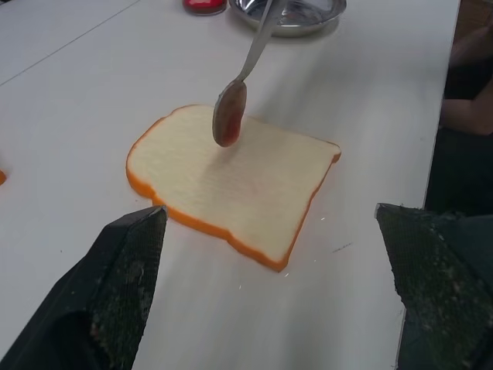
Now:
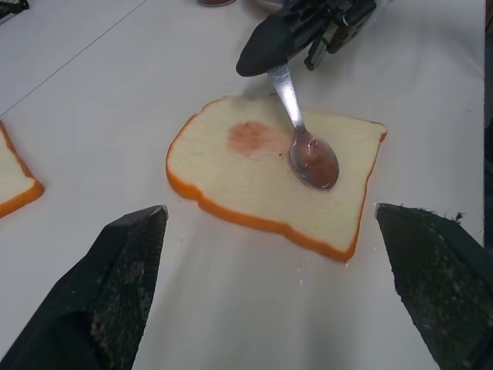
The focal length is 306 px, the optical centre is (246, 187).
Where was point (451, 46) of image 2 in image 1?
[415, 78]
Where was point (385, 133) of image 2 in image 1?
[339, 154]
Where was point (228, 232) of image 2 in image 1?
[174, 233]
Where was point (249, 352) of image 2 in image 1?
[173, 346]
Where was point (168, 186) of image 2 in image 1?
[127, 183]
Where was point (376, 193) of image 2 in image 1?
[319, 210]
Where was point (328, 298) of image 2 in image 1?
[256, 303]
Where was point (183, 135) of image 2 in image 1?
[146, 136]
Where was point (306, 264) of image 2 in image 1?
[242, 269]
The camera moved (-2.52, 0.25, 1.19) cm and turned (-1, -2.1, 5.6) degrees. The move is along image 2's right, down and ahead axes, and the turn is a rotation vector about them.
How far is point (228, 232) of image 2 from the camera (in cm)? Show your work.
Match in image 1: (174, 233)
Lens distortion: small
With the camera's turn undone = (174, 233) rotated by (1, 2.1, -5.6) degrees = (190, 233)
Disparity in x = 190 - 228 = -38 px
Pixels from centre = 190 - 246 = -56 px
Depth = (focal length × move right - pixels from centre × move ahead) / disparity = (306 × (-2.52) - (-56) × 1.19) / (-38) = (-771.12 - (-66.64)) / (-38) = -704.48 / (-38) = 18.5 cm
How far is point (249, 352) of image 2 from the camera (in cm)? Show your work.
Match in image 1: (173, 346)
Lens distortion: small
With the camera's turn undone = (173, 346) rotated by (1, 2.1, -5.6) degrees = (201, 344)
Disparity in x = 201 - 249 = -48 px
Pixels from centre = 201 - 246 = -45 px
Depth = (focal length × move right - pixels from centre × move ahead) / disparity = (306 × (-2.52) - (-45) × 1.19) / (-48) = (-771.12 - (-53.55)) / (-48) = -717.57 / (-48) = 14.9 cm
